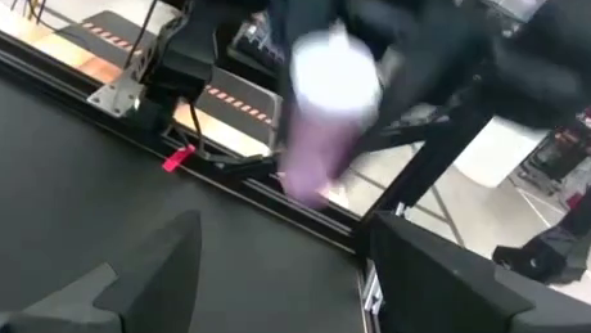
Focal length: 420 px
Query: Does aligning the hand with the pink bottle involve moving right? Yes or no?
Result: Yes
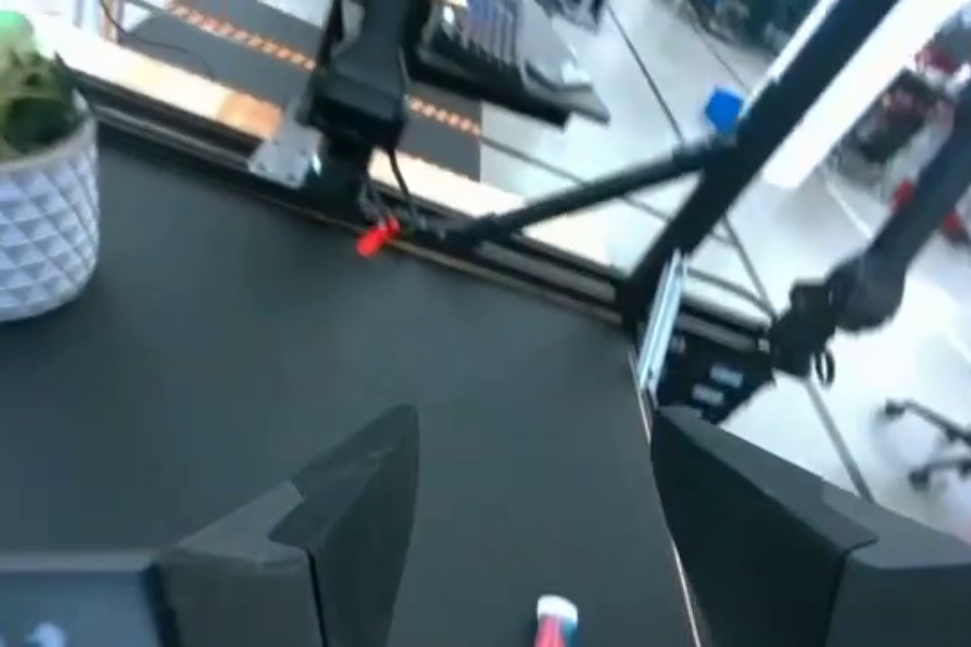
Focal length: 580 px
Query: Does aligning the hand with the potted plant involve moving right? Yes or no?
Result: No
